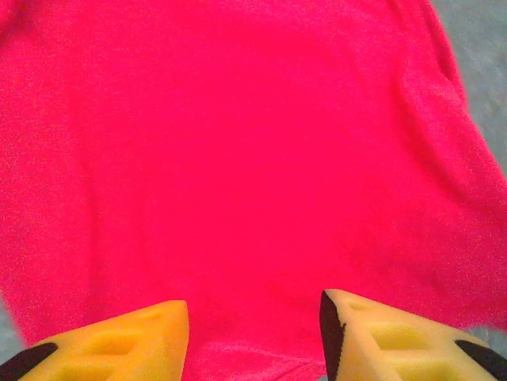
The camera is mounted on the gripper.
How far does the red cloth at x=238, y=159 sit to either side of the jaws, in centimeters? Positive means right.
-1.1
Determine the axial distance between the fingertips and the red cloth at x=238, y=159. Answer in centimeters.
13.9
